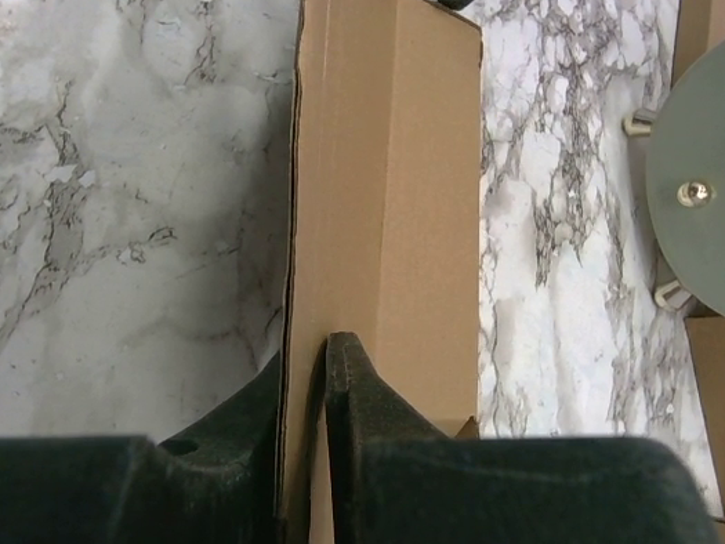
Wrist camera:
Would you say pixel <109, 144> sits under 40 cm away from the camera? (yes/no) Yes.
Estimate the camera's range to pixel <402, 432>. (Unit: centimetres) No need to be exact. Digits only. 8
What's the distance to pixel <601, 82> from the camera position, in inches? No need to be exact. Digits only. 19
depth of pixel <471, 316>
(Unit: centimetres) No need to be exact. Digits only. 24
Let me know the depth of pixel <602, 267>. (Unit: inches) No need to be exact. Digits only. 17
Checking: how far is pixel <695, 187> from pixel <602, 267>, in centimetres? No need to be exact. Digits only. 9
